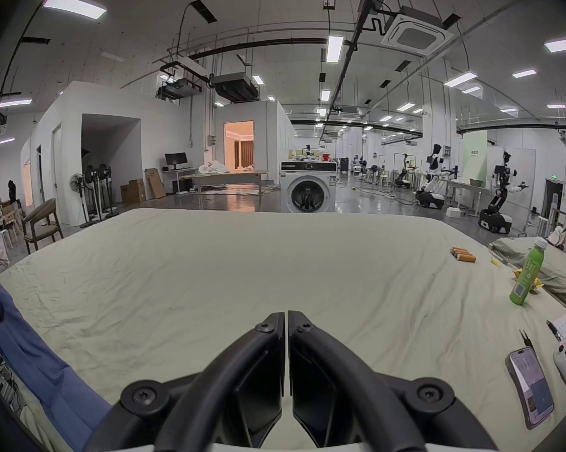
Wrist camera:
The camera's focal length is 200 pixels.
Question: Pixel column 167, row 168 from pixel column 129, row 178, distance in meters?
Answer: 1.22 m

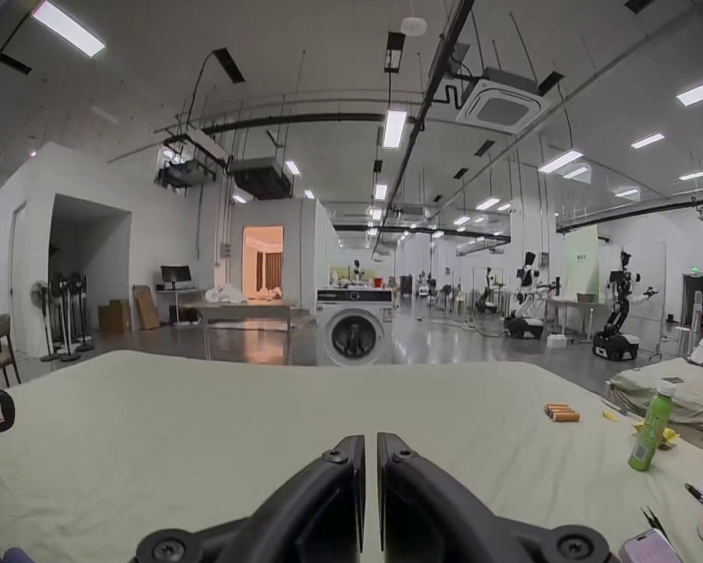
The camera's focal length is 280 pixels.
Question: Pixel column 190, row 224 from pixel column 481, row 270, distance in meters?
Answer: 8.10 m

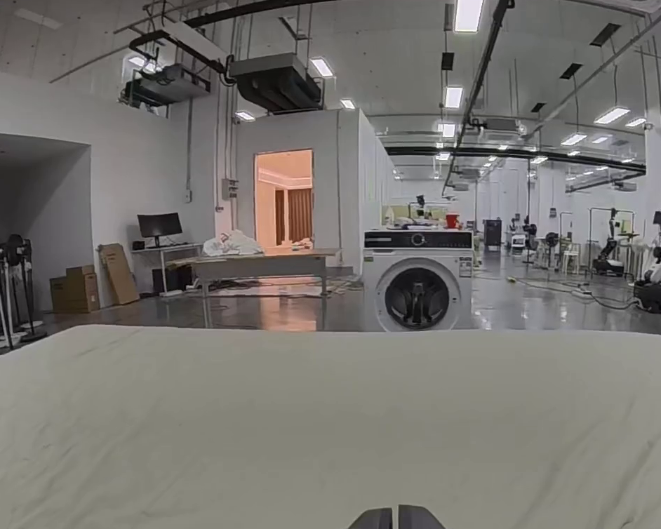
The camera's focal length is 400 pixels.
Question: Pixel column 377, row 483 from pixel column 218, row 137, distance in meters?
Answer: 7.12 m

